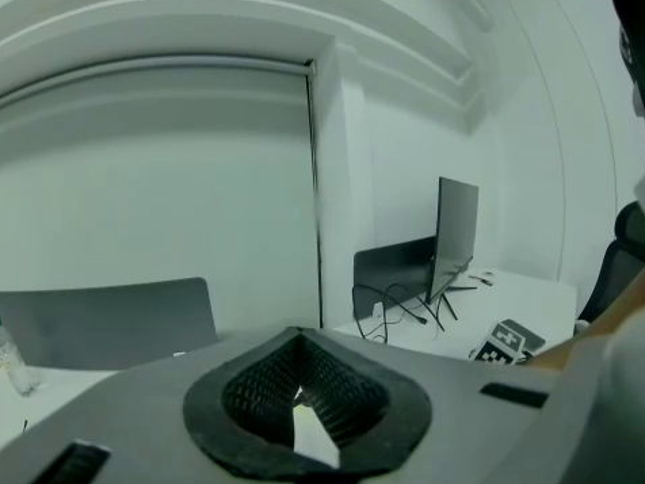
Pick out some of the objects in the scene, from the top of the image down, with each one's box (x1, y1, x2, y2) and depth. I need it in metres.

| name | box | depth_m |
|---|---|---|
| black computer monitor | [427, 178, 478, 302] | 0.587 |
| gray desk divider | [354, 236, 436, 320] | 0.713 |

